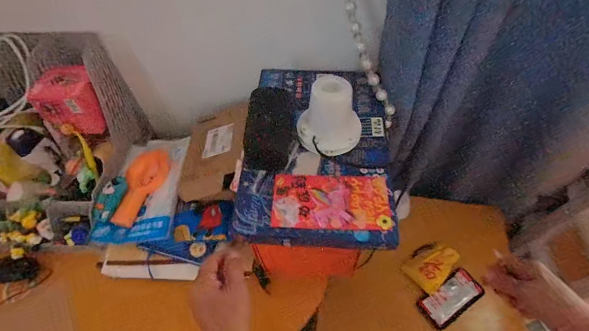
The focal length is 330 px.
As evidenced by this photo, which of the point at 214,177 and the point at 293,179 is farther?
the point at 214,177

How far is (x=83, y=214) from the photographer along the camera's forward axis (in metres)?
0.604

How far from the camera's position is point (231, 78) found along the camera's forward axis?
728 mm

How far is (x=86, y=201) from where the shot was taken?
23.87 inches

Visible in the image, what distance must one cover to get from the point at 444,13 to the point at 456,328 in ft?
2.620

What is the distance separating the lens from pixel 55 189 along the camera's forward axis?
589 mm

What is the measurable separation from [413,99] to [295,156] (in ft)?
0.816

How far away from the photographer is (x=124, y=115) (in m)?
0.646

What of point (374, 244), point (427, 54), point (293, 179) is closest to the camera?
point (374, 244)

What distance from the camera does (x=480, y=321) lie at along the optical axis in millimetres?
853

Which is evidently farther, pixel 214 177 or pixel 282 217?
pixel 214 177

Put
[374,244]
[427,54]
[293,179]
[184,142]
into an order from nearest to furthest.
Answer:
[374,244]
[293,179]
[427,54]
[184,142]

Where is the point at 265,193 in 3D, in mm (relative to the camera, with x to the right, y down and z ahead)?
(-42, 41, 475)

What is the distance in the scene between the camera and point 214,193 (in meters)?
0.581

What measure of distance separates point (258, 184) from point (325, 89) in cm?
17.1

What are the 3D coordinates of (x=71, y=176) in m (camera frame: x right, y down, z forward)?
(-0.408, 0.020, 0.601)

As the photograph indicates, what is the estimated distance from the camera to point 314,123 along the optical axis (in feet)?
1.632

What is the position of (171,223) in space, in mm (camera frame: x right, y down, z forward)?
(-214, 102, 572)

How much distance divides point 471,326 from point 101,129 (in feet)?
3.247

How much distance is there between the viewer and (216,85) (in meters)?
0.730

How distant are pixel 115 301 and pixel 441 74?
2.316ft

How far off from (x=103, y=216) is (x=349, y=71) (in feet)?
1.604
